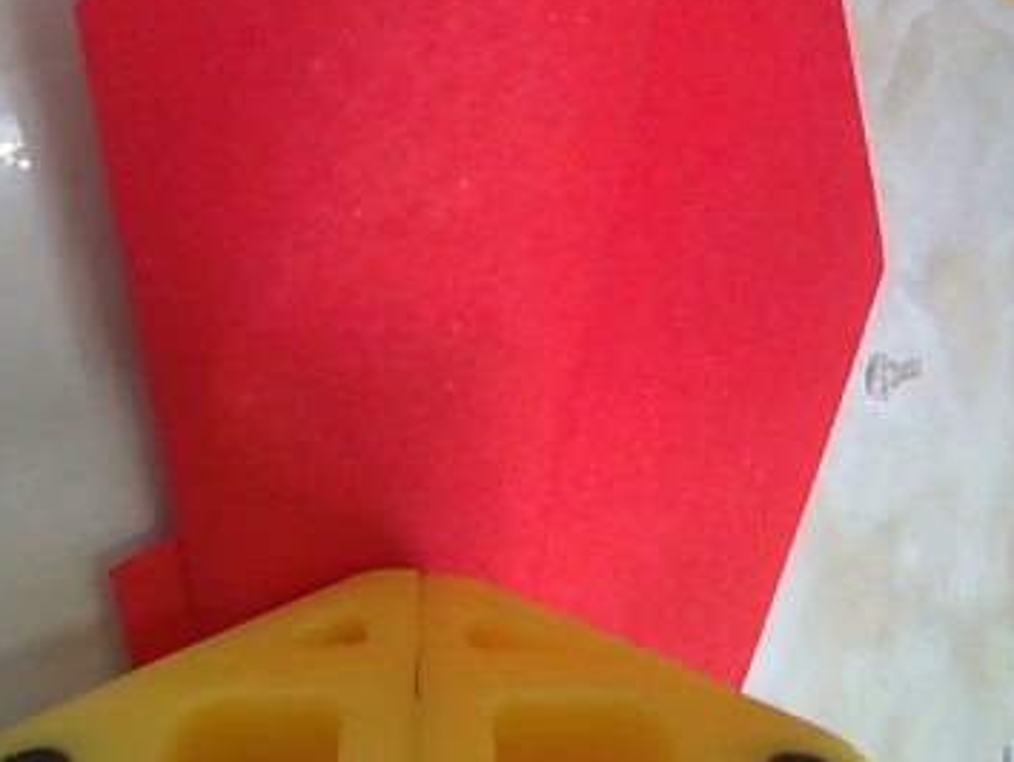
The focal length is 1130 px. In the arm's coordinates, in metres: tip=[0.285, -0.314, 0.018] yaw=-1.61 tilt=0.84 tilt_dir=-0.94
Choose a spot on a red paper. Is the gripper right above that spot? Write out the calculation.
Red paper: at (488, 158)
Where the gripper would land: (386, 619)
Offset right in the image ≈ 0.002 m
Offset up in the image ≈ 0.039 m
Image right, in the arm's axes = (cos(yaw), sin(yaw)) = (cos(-1.61), sin(-1.61)) = (-0.039, -0.999)
Image up, in the arm's axes = (-sin(yaw), cos(yaw)) = (0.999, -0.039)
Move = offset right × image right + offset up × image up = 0.002 × (-0.039, -0.999) + 0.039 × (0.999, -0.039) = (0.039, -0.004) m
Target = tip + move = (0.285, -0.314) + (0.039, -0.004) = (0.324, -0.318) m
Distance to move = √(0.039² + (-0.004)²) = 0.039 m
Lined up (within 0.02 m)? 0.039 ≥ 0.02, so no
